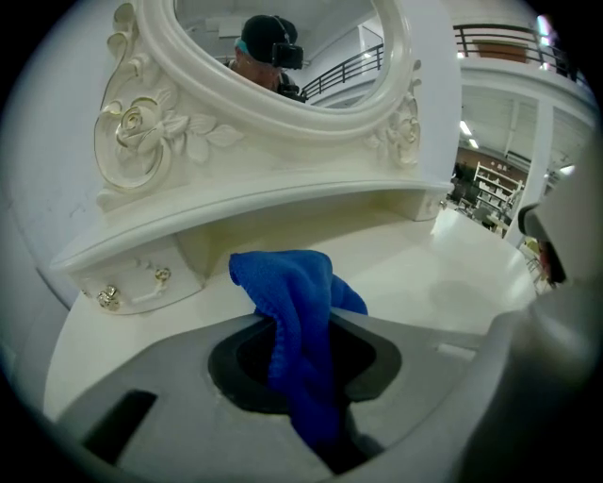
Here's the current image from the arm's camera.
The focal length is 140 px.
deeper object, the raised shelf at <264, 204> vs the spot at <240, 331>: raised shelf at <264, 204>
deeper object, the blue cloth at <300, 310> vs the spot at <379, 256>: spot at <379, 256>
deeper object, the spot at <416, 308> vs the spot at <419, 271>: spot at <419, 271>
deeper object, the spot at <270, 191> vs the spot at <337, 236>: spot at <337, 236>
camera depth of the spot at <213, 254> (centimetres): 18.2
